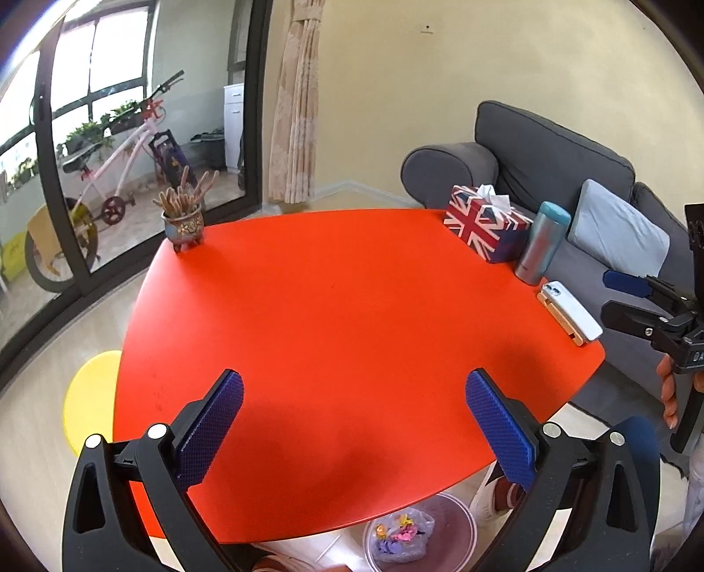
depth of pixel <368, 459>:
8.4 in
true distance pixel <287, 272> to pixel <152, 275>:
9.3 in
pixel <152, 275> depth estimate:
13.9 in
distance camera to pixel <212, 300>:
13.1 in
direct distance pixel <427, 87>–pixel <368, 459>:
66.7 in
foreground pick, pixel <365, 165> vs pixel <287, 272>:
Pixel <287, 272>
